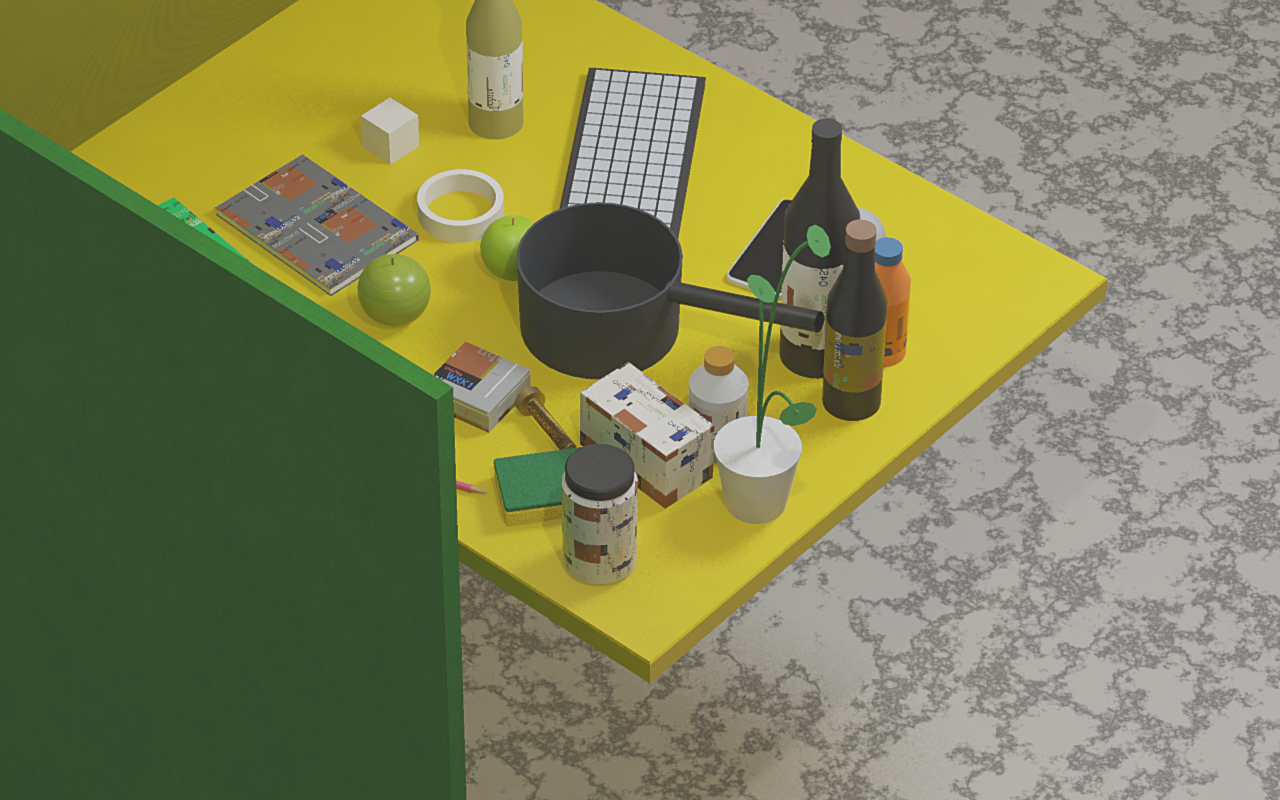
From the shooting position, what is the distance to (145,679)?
13.404 feet

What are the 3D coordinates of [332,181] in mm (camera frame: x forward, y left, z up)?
(4500, 329, 234)

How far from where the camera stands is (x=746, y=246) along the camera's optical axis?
174.57 inches

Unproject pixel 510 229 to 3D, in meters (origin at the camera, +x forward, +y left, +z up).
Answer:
(4.364, 0.134, 0.177)

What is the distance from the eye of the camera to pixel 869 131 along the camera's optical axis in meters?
5.66

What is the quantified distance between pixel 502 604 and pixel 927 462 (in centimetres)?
57.5

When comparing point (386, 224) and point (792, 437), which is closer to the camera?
point (792, 437)

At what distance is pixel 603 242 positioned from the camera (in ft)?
14.37

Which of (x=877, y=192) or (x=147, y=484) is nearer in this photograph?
(x=147, y=484)

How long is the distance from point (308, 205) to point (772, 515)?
668mm

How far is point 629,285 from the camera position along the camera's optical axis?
14.410ft

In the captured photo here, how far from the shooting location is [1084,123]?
5.68 meters

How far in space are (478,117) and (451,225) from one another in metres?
0.18

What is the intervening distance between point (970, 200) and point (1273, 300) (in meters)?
0.43

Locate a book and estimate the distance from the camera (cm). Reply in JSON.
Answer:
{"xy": [315, 224], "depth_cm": 444.9}

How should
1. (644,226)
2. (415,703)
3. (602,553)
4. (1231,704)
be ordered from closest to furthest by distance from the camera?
(415,703), (602,553), (644,226), (1231,704)

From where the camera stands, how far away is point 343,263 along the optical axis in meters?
4.40

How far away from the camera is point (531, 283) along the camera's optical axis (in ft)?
14.31
